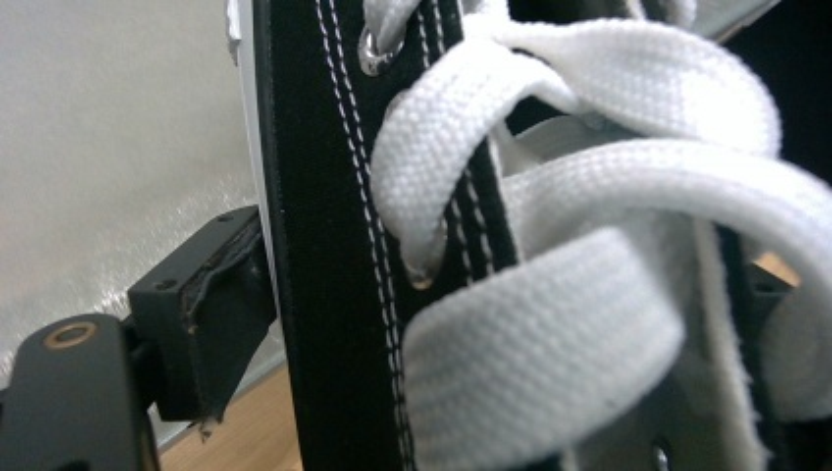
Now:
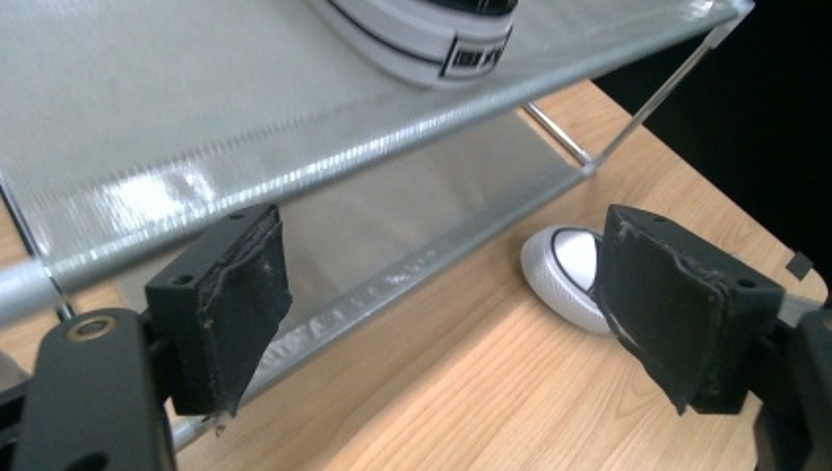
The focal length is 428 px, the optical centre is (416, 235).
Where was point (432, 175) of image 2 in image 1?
hidden
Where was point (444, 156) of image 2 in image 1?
hidden
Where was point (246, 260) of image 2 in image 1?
on the gripper
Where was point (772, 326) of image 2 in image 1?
on the gripper
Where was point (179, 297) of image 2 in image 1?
on the gripper
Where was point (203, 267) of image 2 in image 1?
on the gripper
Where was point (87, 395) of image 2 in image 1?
on the gripper
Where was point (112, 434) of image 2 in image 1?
on the gripper
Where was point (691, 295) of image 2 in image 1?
on the gripper
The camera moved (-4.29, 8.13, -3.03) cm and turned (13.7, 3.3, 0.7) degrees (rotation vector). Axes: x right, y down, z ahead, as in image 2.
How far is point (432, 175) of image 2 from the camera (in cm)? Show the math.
Same point in image 1: hidden, so can't triangulate
Depth by eye ≈ 40.6 cm
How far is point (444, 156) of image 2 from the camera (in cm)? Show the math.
Same point in image 1: hidden, so can't triangulate
Depth by eye ≈ 42.5 cm
